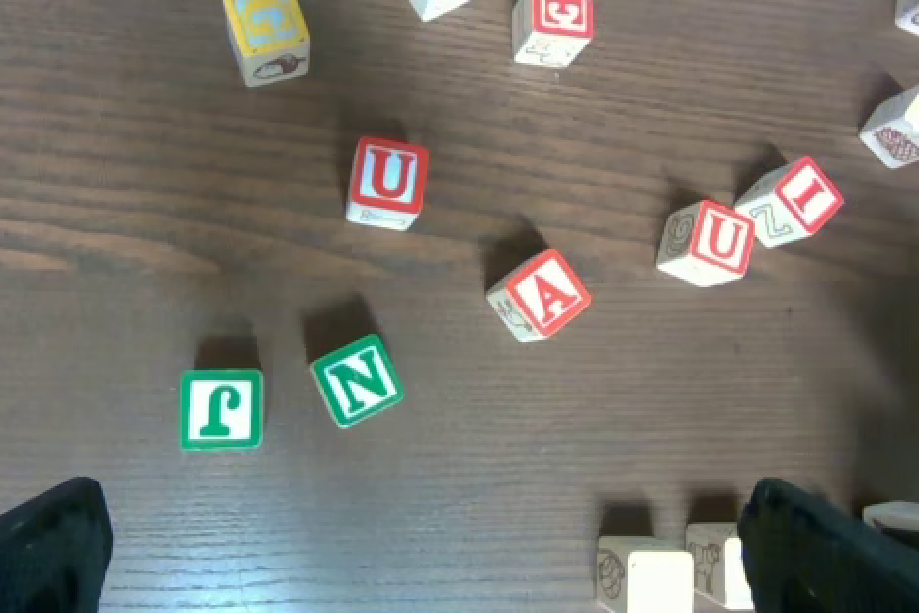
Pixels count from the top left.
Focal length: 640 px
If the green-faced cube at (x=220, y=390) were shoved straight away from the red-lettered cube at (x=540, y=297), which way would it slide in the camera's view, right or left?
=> Left.
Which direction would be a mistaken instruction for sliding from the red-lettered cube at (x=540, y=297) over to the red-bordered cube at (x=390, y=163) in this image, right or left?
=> Right.
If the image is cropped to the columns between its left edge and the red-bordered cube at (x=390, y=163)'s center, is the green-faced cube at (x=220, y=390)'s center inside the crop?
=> Yes.
